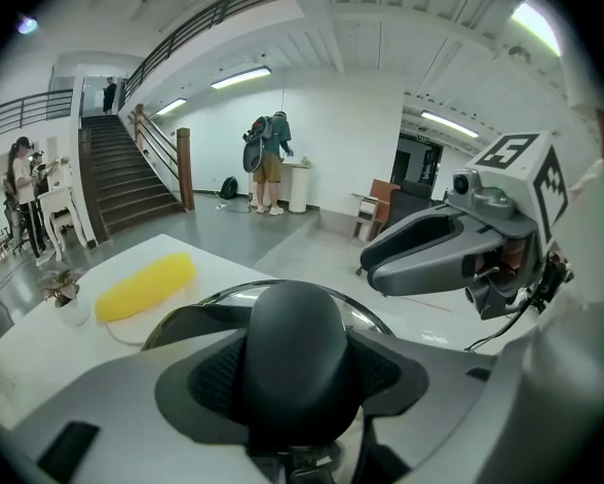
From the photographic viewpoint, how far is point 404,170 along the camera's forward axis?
4946mm

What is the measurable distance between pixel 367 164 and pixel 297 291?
9.074 feet

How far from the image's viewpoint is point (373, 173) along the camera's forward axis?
7.640 ft

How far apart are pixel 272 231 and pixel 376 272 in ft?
5.598

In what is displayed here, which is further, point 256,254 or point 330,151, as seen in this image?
point 330,151

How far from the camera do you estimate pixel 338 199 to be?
104.96 inches

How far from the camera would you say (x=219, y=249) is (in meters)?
1.313

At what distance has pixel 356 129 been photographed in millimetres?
2158

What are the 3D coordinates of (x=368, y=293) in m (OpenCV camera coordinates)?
(0.641, 0.487, 1.388)

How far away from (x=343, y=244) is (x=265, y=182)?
146.3 cm

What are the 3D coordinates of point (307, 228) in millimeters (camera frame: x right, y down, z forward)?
(82, -193, 2233)

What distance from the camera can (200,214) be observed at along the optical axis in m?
2.089

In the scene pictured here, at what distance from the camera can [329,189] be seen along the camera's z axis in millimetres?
2653

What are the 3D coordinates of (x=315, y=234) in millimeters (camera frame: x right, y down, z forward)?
(215, -112, 2397)

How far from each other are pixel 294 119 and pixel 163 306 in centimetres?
314.0

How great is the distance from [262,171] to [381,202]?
1758mm

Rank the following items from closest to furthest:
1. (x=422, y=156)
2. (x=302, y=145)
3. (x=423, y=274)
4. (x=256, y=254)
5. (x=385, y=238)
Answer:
(x=423, y=274), (x=385, y=238), (x=256, y=254), (x=302, y=145), (x=422, y=156)

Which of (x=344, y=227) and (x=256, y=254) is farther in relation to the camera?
(x=344, y=227)

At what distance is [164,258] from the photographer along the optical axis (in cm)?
17.9

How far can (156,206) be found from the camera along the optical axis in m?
1.844

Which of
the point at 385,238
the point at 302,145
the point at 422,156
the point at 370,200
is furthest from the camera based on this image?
the point at 422,156

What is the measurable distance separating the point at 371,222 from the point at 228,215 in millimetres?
2090

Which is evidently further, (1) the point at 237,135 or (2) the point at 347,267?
(1) the point at 237,135
